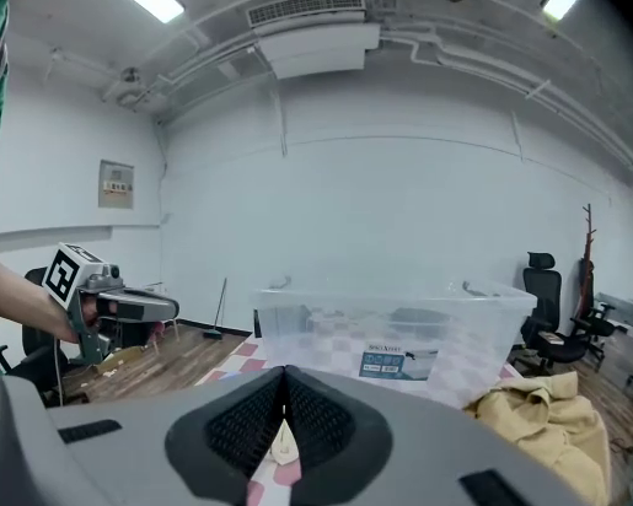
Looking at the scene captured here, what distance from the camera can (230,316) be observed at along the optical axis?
6.502 ft

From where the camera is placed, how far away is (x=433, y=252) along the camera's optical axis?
5.364 ft

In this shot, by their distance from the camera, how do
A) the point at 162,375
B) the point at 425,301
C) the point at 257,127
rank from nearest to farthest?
the point at 425,301 < the point at 162,375 < the point at 257,127

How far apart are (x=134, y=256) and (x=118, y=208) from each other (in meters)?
0.61

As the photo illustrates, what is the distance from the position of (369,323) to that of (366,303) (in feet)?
0.14

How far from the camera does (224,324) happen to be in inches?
78.86

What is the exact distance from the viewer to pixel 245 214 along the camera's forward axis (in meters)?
1.88

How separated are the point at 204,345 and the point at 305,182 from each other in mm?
2083

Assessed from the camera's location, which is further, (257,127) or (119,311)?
(257,127)

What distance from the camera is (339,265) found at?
1.76 meters

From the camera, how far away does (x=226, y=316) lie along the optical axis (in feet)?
6.53

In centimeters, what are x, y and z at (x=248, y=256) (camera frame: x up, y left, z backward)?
(-2.4, 71.7, -189.5)

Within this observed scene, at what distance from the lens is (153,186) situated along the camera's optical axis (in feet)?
6.13

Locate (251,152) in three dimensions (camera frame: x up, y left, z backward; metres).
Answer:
(1.101, 0.666, -1.833)

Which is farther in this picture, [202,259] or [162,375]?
[202,259]

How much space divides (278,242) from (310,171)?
2.512 ft

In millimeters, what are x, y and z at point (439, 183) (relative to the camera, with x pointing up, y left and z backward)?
(660, -1148, -1594)

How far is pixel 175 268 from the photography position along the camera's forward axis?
6.730 feet

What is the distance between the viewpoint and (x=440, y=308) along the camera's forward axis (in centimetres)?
29.1

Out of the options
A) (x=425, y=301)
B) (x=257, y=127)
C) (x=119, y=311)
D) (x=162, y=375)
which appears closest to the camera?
(x=119, y=311)

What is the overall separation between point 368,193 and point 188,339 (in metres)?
2.56

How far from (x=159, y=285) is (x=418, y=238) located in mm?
3120

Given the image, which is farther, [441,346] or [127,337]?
[441,346]
